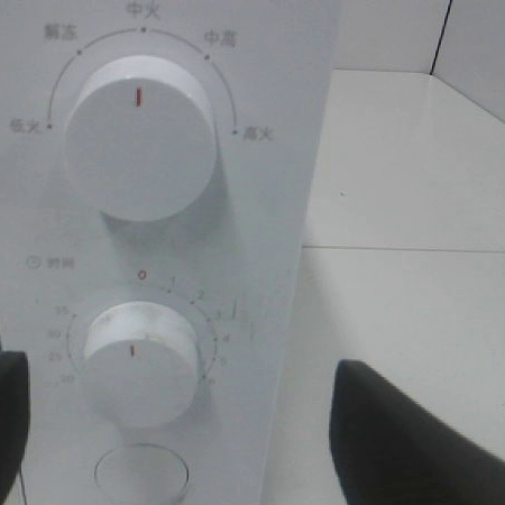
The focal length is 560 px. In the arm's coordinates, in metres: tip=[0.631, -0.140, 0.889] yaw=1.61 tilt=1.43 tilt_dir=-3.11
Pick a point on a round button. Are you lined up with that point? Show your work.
Round button: pixel (143, 475)
Spot straight below the gripper: below the picture
Offset right in the picture ≈ -0.009 m
Offset up in the picture ≈ 0.041 m
Picture right, in the arm's axes = (cos(yaw), sin(yaw)) = (cos(1.61), sin(1.61)) = (-0.039, 0.999)
Picture up, in the arm's axes = (-sin(yaw), cos(yaw)) = (-0.999, -0.039)
Move = offset right * picture right + offset up * picture up = -0.009 * (-0.039, 0.999) + 0.041 * (-0.999, -0.039) = (-0.041, -0.011) m
New position = tip + move = (0.631, -0.140) + (-0.041, -0.011) = (0.590, -0.151) m
Length of the move = sqrt((-0.041)^2 + (-0.011)^2) = 0.042 m
Lined up (within 0.02 m)? 0.042 >= 0.02, so no
